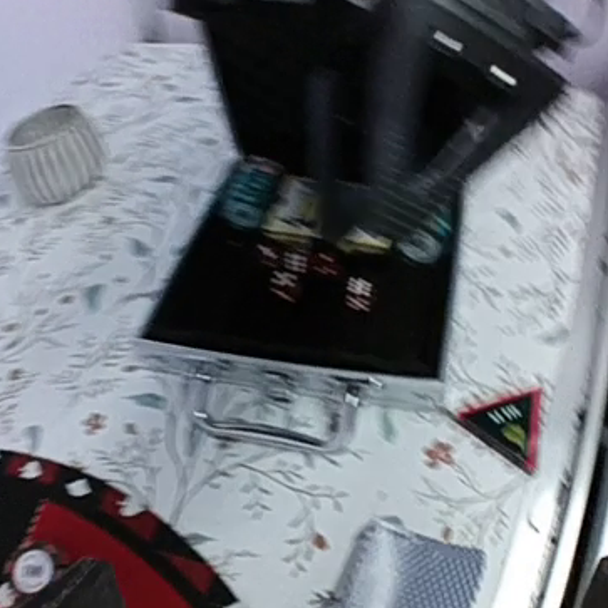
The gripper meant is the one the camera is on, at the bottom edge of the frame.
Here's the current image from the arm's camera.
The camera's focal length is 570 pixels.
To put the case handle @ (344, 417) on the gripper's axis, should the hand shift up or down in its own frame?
down
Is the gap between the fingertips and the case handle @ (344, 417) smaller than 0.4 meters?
yes
